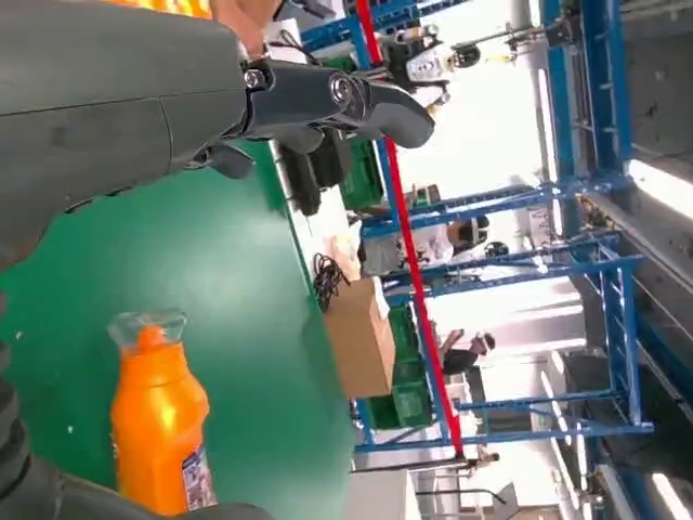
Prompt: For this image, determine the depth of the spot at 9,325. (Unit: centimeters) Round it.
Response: 30 cm

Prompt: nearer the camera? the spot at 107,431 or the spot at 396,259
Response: the spot at 107,431

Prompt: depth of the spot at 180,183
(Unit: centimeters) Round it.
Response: 56 cm

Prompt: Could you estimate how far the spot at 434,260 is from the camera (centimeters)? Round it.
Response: 291 cm

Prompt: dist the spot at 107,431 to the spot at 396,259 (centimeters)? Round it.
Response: 249 cm

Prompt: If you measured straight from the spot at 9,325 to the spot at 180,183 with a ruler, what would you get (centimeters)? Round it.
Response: 30 cm

